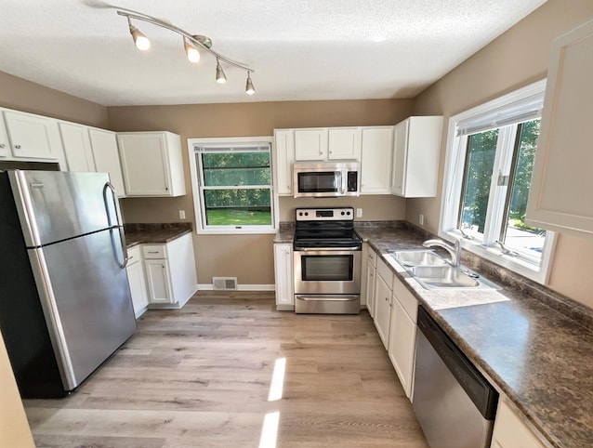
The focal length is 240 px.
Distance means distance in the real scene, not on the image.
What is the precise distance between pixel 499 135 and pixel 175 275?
3.43 meters

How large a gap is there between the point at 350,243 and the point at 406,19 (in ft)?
6.26

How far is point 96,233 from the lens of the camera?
2055 mm

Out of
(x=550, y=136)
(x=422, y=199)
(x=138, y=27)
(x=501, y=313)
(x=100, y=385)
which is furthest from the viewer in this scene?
(x=422, y=199)

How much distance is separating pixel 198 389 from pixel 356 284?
71.1 inches

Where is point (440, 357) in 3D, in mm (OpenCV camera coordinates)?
(737, 685, 1243)

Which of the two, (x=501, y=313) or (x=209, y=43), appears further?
(x=209, y=43)

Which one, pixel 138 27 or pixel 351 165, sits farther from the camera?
pixel 351 165

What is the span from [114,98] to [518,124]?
12.6 ft

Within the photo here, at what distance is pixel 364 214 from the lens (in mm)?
3268

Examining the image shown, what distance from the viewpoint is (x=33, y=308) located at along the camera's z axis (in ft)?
5.61

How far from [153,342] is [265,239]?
1697 millimetres

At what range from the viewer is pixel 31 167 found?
2.31 metres

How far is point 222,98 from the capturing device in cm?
289

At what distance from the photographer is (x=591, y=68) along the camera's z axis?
79 cm

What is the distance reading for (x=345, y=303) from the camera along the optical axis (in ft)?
9.23

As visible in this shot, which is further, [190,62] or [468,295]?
[190,62]

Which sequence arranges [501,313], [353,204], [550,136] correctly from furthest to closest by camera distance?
[353,204] → [501,313] → [550,136]

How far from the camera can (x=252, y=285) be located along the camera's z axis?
3.49 metres

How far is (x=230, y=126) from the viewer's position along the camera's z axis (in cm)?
313

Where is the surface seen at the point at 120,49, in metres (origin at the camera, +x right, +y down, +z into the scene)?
(-1.28, -1.26, 1.76)

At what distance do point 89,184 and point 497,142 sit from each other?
317 cm

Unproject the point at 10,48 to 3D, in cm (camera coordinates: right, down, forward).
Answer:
(-203, -124, 172)
